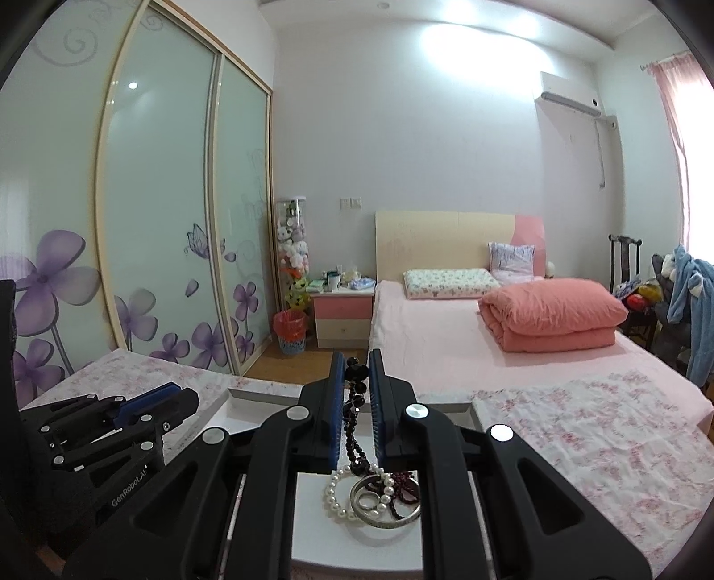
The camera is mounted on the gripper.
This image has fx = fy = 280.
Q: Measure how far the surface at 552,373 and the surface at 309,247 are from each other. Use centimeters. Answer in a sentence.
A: The actual distance between the surface at 552,373 and the surface at 309,247 is close to 197.2 cm.
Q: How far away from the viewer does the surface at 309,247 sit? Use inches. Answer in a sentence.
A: The depth of the surface at 309,247 is 89.9 in.
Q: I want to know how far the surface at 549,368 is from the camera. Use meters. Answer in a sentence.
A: In camera coordinates, the surface at 549,368 has a depth of 0.860 m.
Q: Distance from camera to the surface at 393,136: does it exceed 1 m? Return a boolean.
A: True
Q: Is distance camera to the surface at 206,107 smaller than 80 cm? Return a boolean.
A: False
